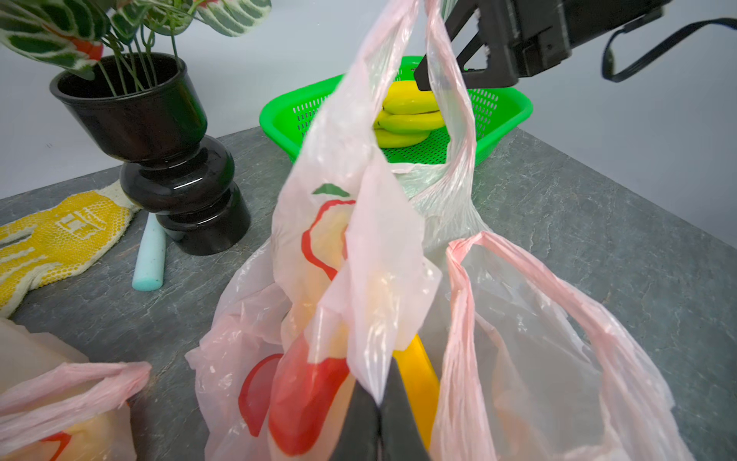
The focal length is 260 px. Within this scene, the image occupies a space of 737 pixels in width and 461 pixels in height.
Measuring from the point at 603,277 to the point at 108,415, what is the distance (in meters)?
0.510

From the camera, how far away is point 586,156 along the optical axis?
1.705 ft

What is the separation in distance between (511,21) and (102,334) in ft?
1.390

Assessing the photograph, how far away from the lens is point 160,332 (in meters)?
0.260

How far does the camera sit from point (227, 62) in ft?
1.509

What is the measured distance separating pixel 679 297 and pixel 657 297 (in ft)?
0.087

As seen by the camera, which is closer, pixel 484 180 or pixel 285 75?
pixel 484 180

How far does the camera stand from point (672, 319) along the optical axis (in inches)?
11.70

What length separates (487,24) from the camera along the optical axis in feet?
0.506

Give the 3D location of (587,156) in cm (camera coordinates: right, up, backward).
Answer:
(43.2, 13.3, -51.9)

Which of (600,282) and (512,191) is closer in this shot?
(600,282)

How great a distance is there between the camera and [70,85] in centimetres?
20.3

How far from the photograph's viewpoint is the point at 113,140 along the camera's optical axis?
0.675ft

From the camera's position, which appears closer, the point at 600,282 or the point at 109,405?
the point at 109,405

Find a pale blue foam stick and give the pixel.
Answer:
(149, 256)

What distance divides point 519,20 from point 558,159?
0.420 metres

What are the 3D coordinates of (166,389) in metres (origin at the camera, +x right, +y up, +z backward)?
(-0.183, -0.135, -0.231)

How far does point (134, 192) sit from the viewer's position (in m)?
0.247
